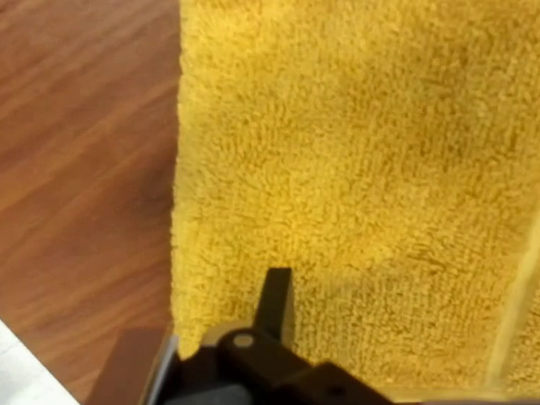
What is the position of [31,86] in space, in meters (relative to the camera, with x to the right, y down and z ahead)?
(-0.072, -0.035, 0.178)

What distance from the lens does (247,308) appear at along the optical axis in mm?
182

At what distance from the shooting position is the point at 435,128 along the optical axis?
0.161 m

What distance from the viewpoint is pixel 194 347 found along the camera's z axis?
18.6 cm

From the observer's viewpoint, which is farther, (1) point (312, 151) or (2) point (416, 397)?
(2) point (416, 397)

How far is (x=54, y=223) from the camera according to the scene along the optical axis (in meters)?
0.191

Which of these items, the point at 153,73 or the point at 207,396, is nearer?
the point at 207,396

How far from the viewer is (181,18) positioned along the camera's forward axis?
0.167 m

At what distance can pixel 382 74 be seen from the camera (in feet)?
0.512

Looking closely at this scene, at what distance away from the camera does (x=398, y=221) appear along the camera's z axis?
0.561 feet

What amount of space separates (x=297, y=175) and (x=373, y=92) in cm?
3.5

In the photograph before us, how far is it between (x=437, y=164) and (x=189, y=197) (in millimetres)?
80

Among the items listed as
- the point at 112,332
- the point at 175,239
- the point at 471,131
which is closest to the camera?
the point at 471,131

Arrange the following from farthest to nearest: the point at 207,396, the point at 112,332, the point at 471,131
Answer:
1. the point at 112,332
2. the point at 471,131
3. the point at 207,396

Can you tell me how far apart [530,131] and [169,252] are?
0.126 meters

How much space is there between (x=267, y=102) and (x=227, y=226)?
0.042 meters

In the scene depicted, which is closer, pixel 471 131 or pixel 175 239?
pixel 471 131

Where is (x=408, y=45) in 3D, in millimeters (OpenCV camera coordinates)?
(40, -46, 153)

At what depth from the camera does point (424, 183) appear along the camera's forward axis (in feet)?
0.546

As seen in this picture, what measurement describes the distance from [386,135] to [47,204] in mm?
114

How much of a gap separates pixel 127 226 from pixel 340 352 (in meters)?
0.085

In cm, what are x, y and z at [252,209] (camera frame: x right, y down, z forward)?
(-0.5, 0.2, 17.4)

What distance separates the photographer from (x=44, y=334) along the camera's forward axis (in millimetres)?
205
